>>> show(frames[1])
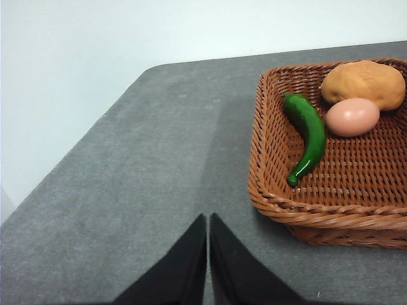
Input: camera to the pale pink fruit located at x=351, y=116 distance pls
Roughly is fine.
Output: Roughly 320 millimetres from the viewpoint.
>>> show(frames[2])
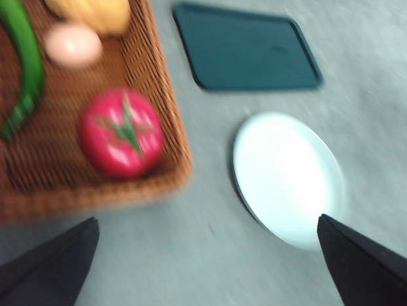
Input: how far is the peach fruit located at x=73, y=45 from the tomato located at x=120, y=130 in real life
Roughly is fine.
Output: My estimate is 125 millimetres.
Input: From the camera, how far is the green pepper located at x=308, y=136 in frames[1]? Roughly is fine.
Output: It's roughly 314 millimetres from the lens.
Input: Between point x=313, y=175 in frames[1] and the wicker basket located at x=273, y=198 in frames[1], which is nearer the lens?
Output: That would be the wicker basket located at x=273, y=198 in frames[1].
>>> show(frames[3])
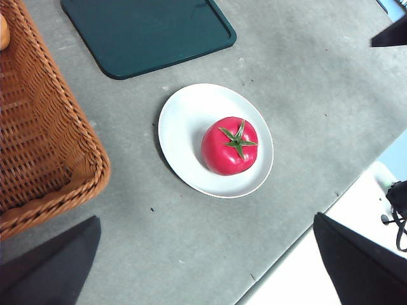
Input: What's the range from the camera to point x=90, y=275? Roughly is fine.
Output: Looks like 315 millimetres.
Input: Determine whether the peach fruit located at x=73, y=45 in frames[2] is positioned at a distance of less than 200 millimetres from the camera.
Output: nope
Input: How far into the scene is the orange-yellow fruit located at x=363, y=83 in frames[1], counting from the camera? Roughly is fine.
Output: 341 millimetres or so.
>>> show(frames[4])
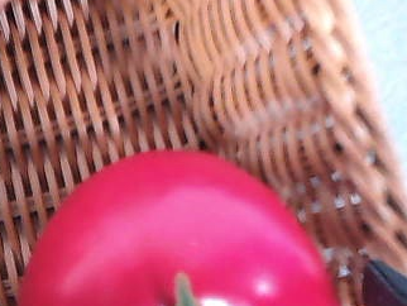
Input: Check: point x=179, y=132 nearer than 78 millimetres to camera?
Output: nope
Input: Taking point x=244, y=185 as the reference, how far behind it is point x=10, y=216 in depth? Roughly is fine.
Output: Estimated 52 millimetres.
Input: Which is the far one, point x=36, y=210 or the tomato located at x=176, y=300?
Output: Point x=36, y=210 sits farther back.
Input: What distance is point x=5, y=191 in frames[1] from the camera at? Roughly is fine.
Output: Close to 973 millimetres.
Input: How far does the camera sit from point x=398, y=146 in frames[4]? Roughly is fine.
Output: Roughly 213 millimetres.
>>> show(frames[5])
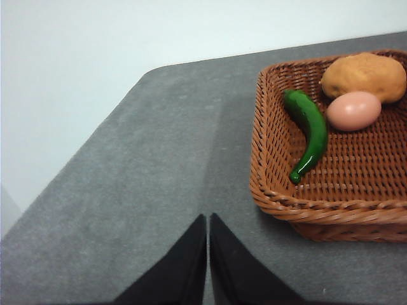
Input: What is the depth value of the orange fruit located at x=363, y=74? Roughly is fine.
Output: Its depth is about 339 millimetres.
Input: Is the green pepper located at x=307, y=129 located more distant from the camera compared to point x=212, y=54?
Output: nope
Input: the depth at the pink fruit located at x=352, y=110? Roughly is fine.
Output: Estimated at 318 millimetres.
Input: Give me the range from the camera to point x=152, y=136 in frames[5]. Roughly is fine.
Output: Looks like 439 millimetres.
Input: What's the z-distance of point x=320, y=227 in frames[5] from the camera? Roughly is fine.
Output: 217 millimetres or so.
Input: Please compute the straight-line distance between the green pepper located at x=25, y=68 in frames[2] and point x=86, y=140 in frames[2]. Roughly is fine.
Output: Looks like 105 millimetres.
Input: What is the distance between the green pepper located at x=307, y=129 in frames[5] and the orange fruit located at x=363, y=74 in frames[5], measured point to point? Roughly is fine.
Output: That's roughly 98 millimetres.
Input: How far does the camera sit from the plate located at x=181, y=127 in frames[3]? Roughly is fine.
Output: Around 430 millimetres.
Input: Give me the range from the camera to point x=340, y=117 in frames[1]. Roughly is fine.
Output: 324 millimetres from the camera.
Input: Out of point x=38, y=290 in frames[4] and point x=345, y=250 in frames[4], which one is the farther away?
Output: Point x=345, y=250 in frames[4], I'd say.
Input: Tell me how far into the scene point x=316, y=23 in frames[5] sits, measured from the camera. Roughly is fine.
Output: It's about 650 millimetres away.
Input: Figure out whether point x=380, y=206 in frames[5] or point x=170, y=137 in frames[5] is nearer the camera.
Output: Point x=380, y=206 in frames[5] sits closer.
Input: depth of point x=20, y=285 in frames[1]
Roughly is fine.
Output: I'd say 246 millimetres.
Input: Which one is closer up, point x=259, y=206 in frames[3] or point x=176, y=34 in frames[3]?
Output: Looks like point x=259, y=206 in frames[3].
